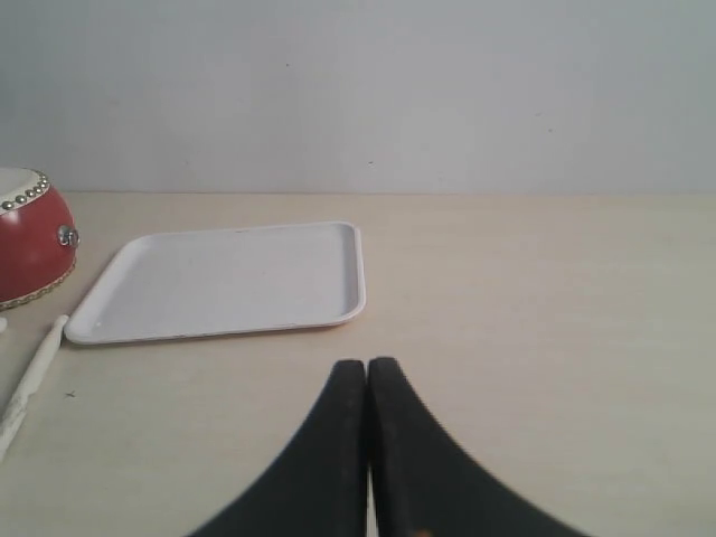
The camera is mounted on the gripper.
| end effector lateral offset to the drumstick at column 30, row 375 | left 10.2 inches |
| jaw tips to the drumstick at column 30, row 375 forward along the gripper's axis | 11.1 inches |
